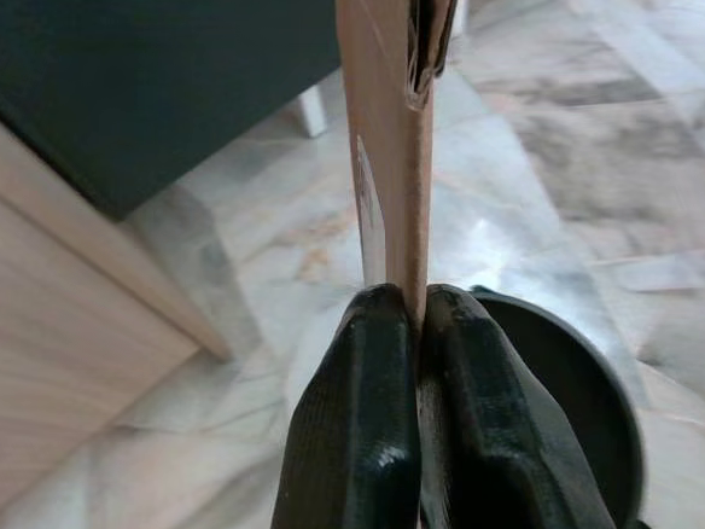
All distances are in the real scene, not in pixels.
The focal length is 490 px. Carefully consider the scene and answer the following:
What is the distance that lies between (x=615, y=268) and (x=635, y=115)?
344mm

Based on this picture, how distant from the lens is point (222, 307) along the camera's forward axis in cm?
86.3

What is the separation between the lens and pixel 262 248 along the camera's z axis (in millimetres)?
904

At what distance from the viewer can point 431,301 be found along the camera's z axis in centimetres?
8.1

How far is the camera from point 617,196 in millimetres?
871

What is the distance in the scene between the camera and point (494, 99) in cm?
99.6

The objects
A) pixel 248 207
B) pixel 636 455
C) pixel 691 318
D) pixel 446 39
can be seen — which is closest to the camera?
pixel 446 39

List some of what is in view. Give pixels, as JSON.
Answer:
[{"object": "cardboard", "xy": [386, 161]}]

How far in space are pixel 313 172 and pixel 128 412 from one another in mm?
535

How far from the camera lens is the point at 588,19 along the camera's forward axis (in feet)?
3.495

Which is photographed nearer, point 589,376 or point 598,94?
point 589,376

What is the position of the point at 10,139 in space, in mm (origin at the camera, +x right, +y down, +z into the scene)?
(-327, -119, 480)

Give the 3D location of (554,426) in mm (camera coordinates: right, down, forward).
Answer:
(25, 20, 61)

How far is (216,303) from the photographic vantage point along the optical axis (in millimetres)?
868

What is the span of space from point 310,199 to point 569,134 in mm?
516

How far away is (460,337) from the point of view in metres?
0.070

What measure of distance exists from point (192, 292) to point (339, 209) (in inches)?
11.97

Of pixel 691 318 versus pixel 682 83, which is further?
pixel 682 83
